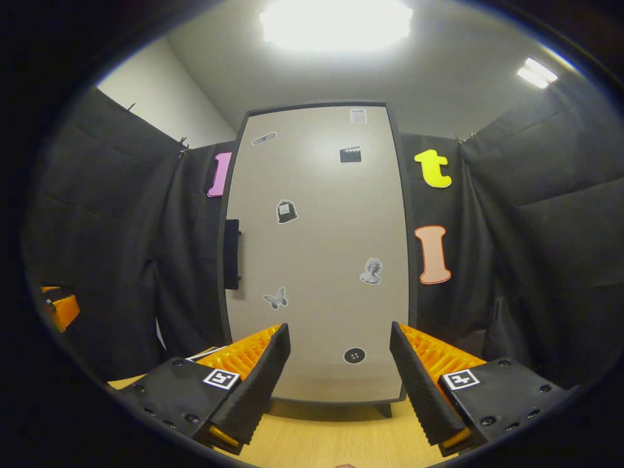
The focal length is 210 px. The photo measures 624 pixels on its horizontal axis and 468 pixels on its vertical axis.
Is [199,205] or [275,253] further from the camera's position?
[199,205]

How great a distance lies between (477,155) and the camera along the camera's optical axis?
749 mm

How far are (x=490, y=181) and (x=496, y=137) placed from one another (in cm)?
28.0

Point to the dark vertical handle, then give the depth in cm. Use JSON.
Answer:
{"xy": [231, 253], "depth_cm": 37.3}

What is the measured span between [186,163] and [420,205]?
1542 mm

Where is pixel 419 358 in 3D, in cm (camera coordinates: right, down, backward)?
(5.5, 7.7, -8.2)

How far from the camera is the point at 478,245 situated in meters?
0.755

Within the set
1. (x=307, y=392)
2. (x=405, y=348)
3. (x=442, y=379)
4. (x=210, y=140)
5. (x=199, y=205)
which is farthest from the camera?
(x=210, y=140)

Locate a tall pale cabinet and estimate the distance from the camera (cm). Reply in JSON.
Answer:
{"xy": [321, 260], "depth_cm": 36.5}

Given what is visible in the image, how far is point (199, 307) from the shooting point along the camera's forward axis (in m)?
0.948

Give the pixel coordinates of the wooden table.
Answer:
[327, 435]

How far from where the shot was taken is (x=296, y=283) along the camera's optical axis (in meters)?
0.368

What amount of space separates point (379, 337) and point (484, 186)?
36.37 inches

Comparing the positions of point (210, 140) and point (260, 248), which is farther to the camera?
point (210, 140)

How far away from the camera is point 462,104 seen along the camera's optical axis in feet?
4.615

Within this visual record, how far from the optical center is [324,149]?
40.6 centimetres

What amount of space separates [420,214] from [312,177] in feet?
3.028

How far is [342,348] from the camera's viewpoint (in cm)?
32.8

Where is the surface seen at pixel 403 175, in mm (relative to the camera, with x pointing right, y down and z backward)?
(171, -128, -354)

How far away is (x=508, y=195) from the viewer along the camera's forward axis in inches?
21.96
